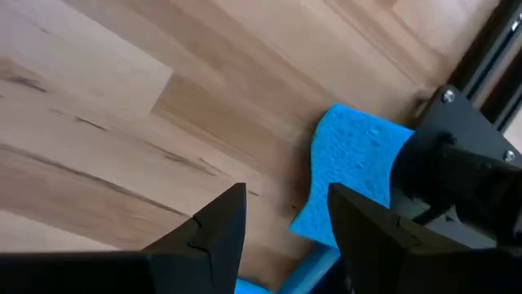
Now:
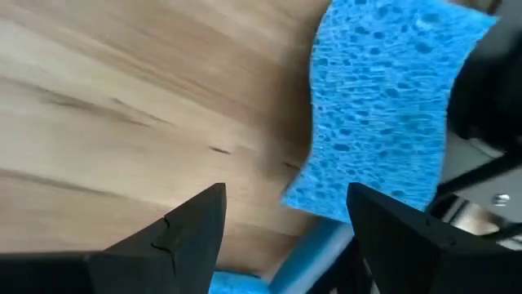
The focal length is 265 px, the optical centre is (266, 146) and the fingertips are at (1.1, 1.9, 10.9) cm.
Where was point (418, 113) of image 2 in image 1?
[373, 180]
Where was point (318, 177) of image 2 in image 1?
[313, 215]
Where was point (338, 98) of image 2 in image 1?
[327, 167]
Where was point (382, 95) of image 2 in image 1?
[352, 167]
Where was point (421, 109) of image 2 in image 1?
[375, 177]
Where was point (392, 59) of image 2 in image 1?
[358, 148]
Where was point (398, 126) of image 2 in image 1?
[362, 186]
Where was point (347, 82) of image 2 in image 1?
[332, 159]
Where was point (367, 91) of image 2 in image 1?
[344, 165]
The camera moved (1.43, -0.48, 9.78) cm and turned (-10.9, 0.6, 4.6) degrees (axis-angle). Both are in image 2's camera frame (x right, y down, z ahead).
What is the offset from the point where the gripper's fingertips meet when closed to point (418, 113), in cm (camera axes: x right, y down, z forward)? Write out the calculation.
In image 1: (373, 180)
Lens distortion: small
Without the rotation = (373, 180) rotated by (10.9, -0.6, -4.6) degrees = (370, 121)
Parallax in x = 370 - 418 = -48 px
Pixels from centre = 370 - 266 = 104 px
Depth = (focal length * move right - pixels from centre * move ahead) / parallax = (265 * 1.43 - 104 * 9.78) / (-48) = (378.95 - 1017.12) / (-48) = -638.17 / (-48) = 13.3 cm
Right of the camera = (x - centre x) * depth / focal length = (418 - 266) * 13.3 / 265 = 7.6 cm
Down from the camera = (y - centre y) * depth / focal length = (113 - 146) * 13.3 / 265 = -1.7 cm
From the fingertips = (right, down, depth) - fingertips = (7.6, -1.7, 13.3) - (1.1, 1.9, 10.9) = (6.5, -3.6, 2.4) cm
Would the fingertips close on that exact spot? no
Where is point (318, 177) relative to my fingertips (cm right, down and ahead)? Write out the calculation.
In image 1: (313, 215)
Lens distortion: small
Without the rotation = (313, 215) rotated by (10.9, -0.6, -4.6) degrees = (312, 159)
Parallax in y = 159 - 177 = -18 px
Pixels from centre = 159 - 146 = 13 px
Depth = (focal length * move down - pixels from centre * move ahead) / parallax = (265 * (-0.48) - 13 * 9.78) / (-18) = (-127.2 - 127.14) / (-18) = -254.34 / (-18) = 14.1 cm
Right of the camera = (x - centre x) * depth / focal length = (318 - 266) * 14.1 / 265 = 2.8 cm
Down from the camera = (y - centre y) * depth / focal length = (177 - 146) * 14.1 / 265 = 1.6 cm
From the fingertips = (right, down, depth) - fingertips = (2.8, 1.6, 14.1) - (1.1, 1.9, 10.9) = (1.7, -0.3, 3.2) cm
Would the fingertips close on that exact spot? no
